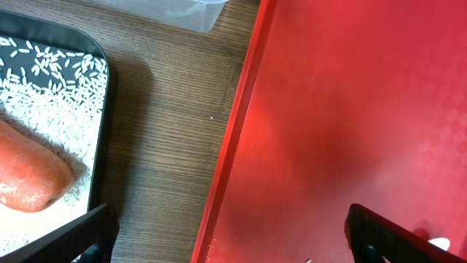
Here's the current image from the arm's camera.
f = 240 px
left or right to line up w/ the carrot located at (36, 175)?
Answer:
left
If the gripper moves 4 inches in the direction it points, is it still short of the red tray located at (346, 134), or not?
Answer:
yes
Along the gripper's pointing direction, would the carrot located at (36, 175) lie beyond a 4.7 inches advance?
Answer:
no
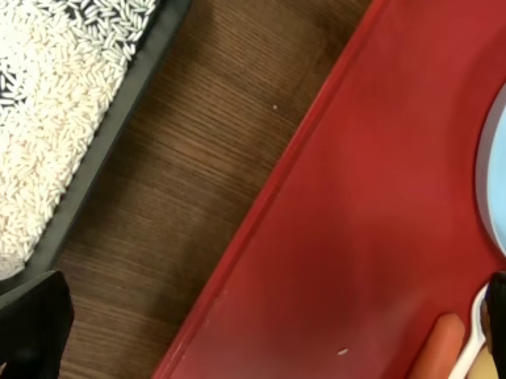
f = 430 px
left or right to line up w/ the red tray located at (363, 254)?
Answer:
right
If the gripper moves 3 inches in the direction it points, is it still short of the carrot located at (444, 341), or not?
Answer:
yes
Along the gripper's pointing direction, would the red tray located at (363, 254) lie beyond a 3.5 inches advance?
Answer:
yes
